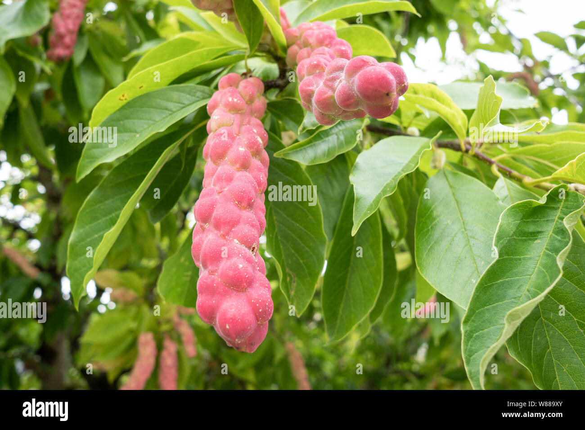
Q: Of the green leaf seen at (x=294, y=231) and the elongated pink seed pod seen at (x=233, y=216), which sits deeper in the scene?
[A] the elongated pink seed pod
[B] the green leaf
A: B
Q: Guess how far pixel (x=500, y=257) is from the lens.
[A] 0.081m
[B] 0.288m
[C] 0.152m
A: B
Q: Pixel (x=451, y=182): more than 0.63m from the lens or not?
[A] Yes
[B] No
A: B
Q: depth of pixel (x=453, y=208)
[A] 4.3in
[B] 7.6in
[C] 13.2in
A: C
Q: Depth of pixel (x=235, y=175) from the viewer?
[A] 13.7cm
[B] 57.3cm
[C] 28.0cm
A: C
